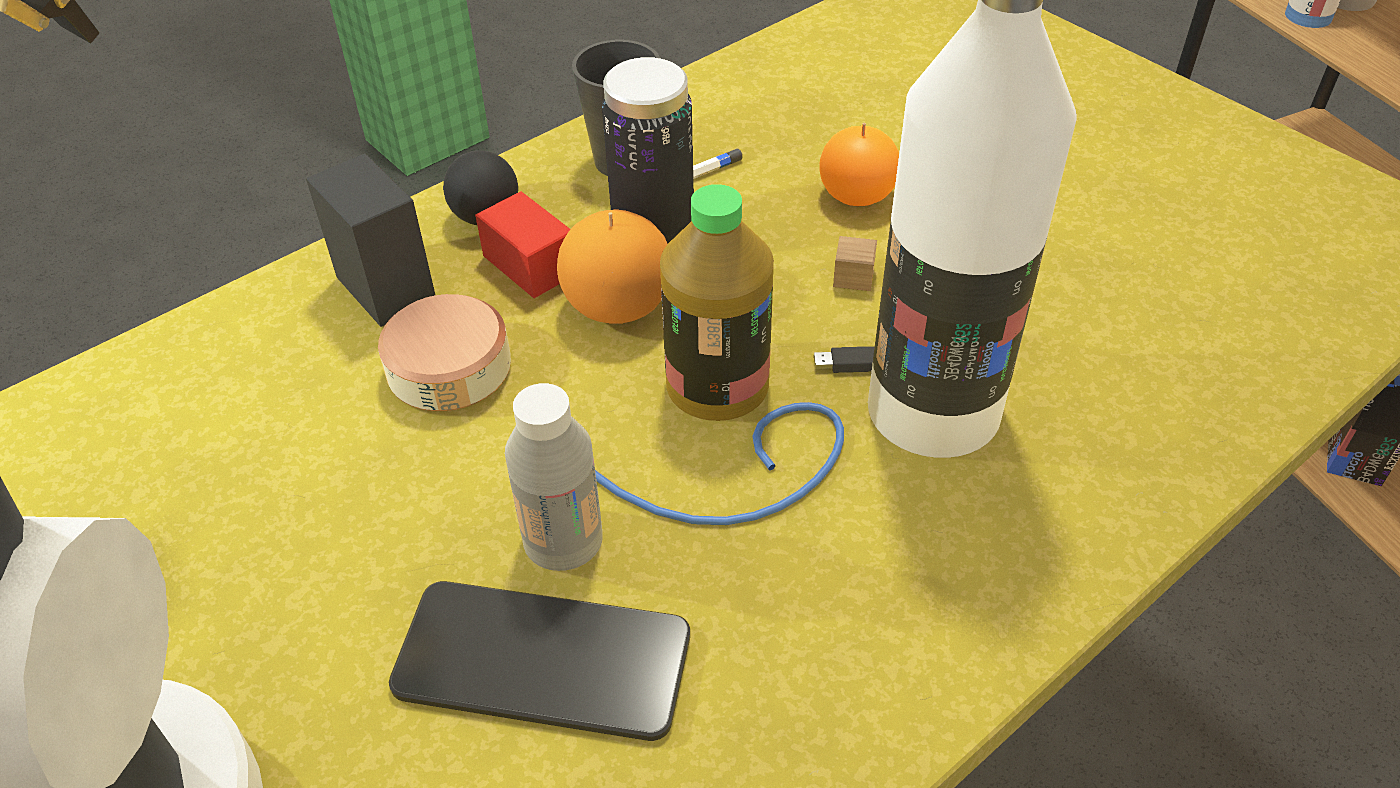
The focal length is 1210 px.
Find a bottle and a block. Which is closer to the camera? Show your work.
Bottle: at (717, 310), depth ≈ 72.6 cm
Block: at (522, 242), depth ≈ 86.1 cm
Compare the depths: 72.6 < 86.1
Closer: bottle
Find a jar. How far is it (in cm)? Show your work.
Location: (649, 142)
Edge pixels: (645, 57), (650, 220)
Size in pixels = √((650 - 645)² + (220 - 57)²) = 163 px
Actual size ≈ 11.2 cm
Distance from the camera = focal length × actual size / size in pixels = 1210 × 11.2 / 163 = 83.1 cm
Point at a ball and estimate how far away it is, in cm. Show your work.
Location: (478, 183)
Edge pixels: (448, 205), (505, 161)
Size in pixels = √((505 - 448)² + (205 - 161)²) = 72 px
Actual size ≈ 5.4 cm
Distance from the camera = focal length × actual size / size in pixels = 1210 × 5.4 / 72 = 90.8 cm
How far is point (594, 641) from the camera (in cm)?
67.6
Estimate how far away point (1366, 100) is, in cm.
232.8
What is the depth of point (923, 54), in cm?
109.8
